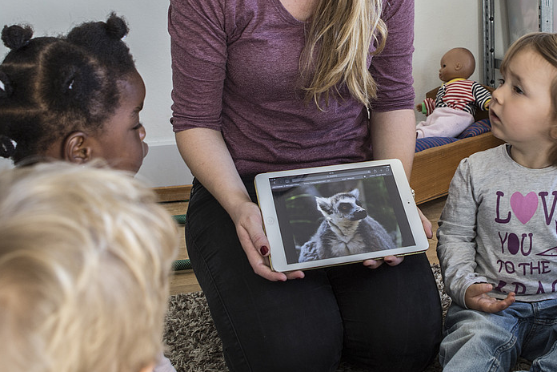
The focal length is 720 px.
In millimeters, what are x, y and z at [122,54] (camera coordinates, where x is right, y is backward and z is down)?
(-246, -1177, -209)

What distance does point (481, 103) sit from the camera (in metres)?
2.17

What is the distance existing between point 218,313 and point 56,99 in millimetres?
416

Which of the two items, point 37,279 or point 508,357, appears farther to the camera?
point 508,357

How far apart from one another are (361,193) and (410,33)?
0.36 metres

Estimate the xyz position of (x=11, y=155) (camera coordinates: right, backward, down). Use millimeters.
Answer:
(-385, -1118, -47)

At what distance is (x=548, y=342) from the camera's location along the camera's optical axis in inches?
44.5

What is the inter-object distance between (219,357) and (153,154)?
3.78ft

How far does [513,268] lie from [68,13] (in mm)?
1603

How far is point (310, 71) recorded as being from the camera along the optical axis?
129 centimetres

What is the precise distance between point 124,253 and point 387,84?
0.95m

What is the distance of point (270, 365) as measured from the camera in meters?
1.13

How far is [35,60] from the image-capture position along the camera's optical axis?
1095mm

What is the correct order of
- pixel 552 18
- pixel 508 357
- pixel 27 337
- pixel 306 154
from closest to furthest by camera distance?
pixel 27 337 < pixel 508 357 < pixel 306 154 < pixel 552 18

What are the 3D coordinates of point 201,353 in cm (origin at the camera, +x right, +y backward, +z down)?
(-13, -137, 30)

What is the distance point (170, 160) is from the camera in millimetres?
2406

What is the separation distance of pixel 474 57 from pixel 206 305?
138 cm

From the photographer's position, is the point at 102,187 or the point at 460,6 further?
the point at 460,6

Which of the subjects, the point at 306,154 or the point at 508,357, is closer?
the point at 508,357

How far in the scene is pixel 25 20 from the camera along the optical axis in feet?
7.29

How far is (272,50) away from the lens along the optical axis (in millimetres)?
1282

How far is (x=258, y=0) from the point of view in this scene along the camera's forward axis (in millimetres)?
1260

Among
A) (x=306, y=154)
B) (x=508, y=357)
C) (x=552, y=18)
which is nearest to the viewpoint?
(x=508, y=357)
